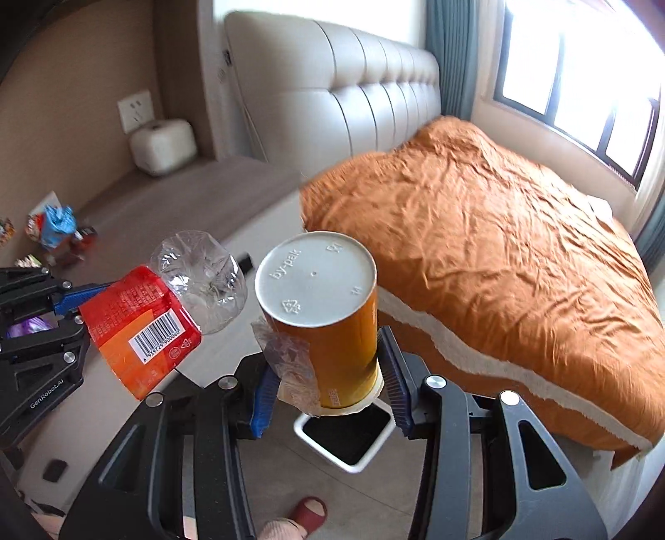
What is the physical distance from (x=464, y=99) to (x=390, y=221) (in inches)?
65.64

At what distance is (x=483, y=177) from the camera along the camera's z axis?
1.004m

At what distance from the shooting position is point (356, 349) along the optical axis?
0.083m

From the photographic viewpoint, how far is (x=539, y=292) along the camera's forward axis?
563 millimetres

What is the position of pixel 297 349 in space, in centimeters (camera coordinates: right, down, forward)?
(-1.0, 2.3, 7.6)

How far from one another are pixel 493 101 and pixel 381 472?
2453 millimetres

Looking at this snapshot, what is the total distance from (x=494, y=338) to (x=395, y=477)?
59.7 cm

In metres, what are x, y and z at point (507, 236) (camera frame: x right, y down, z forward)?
(0.606, -0.125, 0.718)

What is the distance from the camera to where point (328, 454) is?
51.3 cm

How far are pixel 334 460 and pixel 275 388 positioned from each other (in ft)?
1.912

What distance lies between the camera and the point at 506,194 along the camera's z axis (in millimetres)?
925

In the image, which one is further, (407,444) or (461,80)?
(461,80)

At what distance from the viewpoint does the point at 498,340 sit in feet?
1.719

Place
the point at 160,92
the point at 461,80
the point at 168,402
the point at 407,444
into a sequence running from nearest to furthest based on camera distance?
the point at 168,402 < the point at 160,92 < the point at 407,444 < the point at 461,80

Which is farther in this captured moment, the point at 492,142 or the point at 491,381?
the point at 492,142

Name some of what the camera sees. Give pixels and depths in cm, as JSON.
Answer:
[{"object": "bin", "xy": [347, 435], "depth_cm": 55.0}, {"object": "orange cup", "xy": [328, 332], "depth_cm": 7.0}]

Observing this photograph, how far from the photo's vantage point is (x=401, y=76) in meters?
0.942

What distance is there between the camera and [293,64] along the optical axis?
1.620 feet
